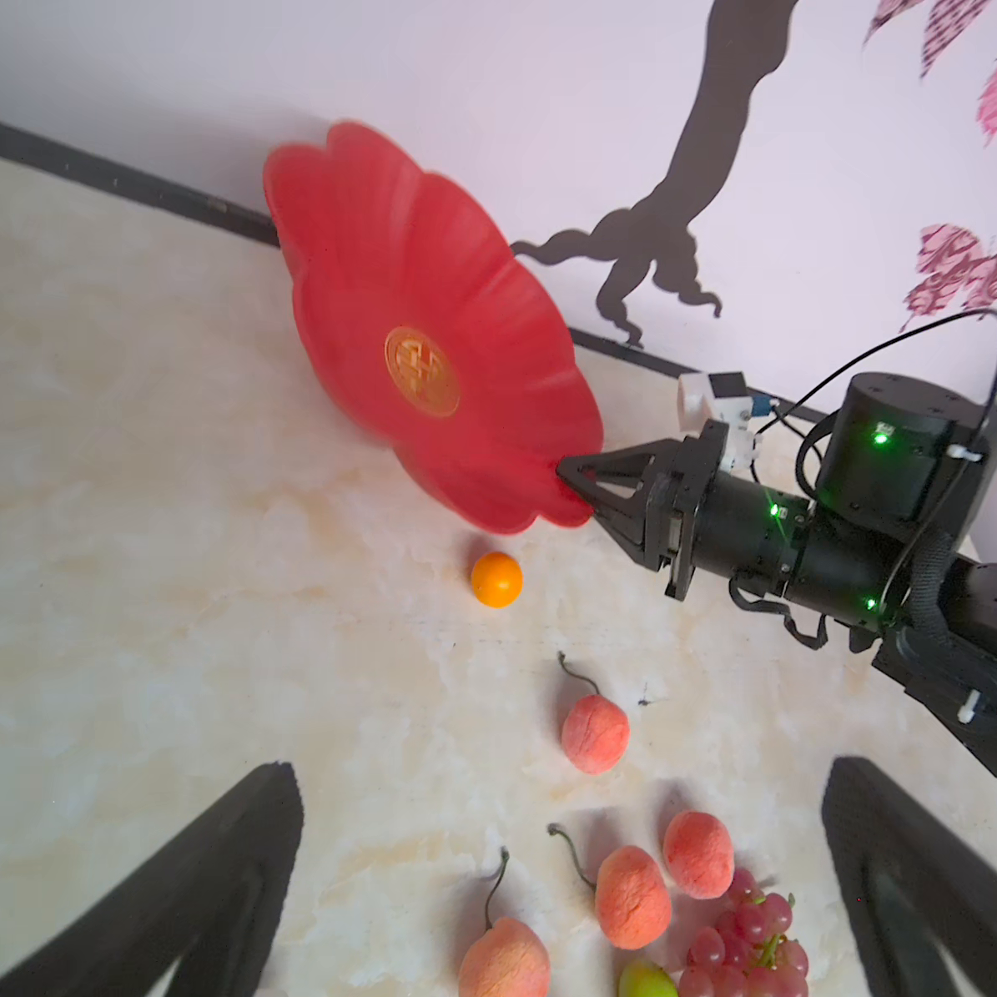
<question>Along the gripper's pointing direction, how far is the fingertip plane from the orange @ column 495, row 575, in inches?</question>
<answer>8.8 inches.</answer>
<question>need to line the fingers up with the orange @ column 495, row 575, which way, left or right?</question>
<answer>Left.</answer>
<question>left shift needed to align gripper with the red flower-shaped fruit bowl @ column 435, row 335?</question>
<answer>Yes.</answer>
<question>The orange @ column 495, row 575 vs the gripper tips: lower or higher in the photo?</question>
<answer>Higher.</answer>
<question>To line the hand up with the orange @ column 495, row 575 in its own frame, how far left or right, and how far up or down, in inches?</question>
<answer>Left 1.4 inches / down 4.7 inches.</answer>
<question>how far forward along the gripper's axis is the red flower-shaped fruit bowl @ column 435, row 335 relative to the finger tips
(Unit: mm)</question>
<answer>338 millimeters.</answer>
